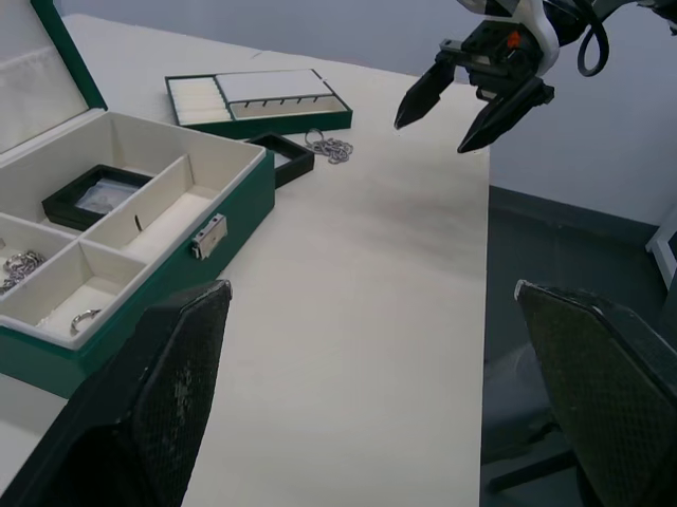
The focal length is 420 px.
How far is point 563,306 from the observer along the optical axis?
3.27 inches

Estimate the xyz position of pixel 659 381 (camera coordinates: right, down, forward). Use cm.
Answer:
(4.7, 1.9, 6.0)

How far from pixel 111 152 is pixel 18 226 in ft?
0.410

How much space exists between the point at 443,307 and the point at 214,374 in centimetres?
25.3

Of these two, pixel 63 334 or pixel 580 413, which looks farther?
pixel 63 334

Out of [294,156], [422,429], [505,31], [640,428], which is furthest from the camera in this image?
[294,156]

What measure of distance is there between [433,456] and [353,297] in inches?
4.90

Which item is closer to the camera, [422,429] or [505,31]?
[422,429]

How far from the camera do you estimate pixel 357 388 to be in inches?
10.25

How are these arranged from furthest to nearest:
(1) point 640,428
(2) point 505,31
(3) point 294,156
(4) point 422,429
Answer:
1. (3) point 294,156
2. (2) point 505,31
3. (4) point 422,429
4. (1) point 640,428

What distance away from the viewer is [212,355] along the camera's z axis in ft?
0.286

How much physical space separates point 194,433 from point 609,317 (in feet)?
0.254

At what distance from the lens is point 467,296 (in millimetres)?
328

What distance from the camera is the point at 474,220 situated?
0.406m

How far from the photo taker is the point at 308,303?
0.308 m

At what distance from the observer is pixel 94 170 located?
0.369 meters

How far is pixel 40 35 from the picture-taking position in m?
0.338

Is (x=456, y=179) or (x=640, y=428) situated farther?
(x=456, y=179)

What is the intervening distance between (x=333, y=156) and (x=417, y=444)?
32.3 centimetres

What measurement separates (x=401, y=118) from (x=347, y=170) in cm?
8.3

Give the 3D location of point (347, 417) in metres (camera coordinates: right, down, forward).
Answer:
(0.006, 0.098, 0.245)

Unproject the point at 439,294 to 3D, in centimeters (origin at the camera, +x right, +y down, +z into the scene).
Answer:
(8.1, 3.3, 32.8)

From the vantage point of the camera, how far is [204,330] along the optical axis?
0.083 metres
